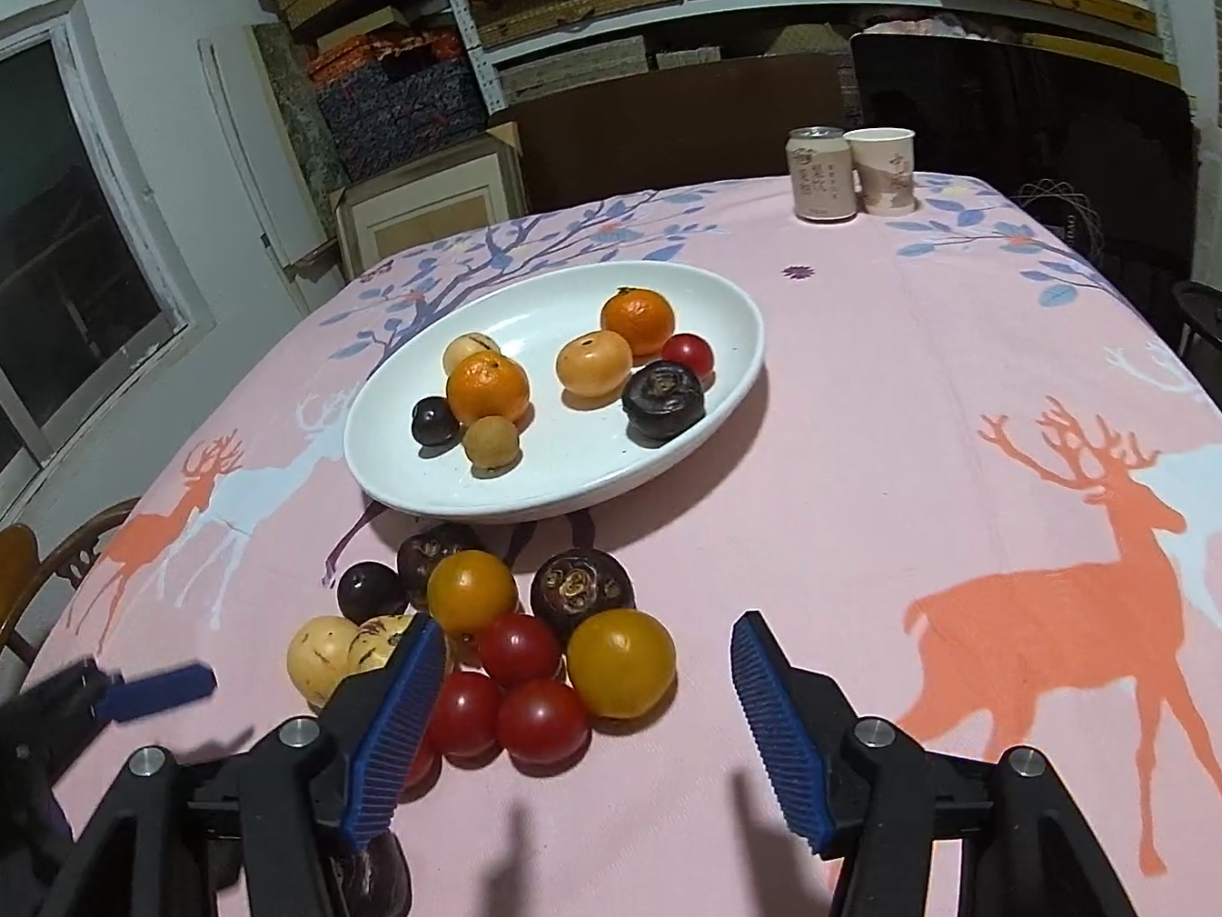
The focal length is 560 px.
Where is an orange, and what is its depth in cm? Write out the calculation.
Pixel: (488, 383)
Endpoints: (446, 391), (528, 383)
Size in pixels = √((528 − 446)² + (391 − 383)²) = 82 px
True size ≈ 4.7 cm
Depth = focal length × true size ÷ size in pixels = 560 × 4.7 ÷ 82 = 32.1 cm
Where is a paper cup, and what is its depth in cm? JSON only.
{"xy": [882, 150], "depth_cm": 40.6}
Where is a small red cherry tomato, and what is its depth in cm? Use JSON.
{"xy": [543, 724], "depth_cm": 16.9}
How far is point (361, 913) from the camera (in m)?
0.135
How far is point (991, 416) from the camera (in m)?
0.235
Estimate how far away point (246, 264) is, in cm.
129.7
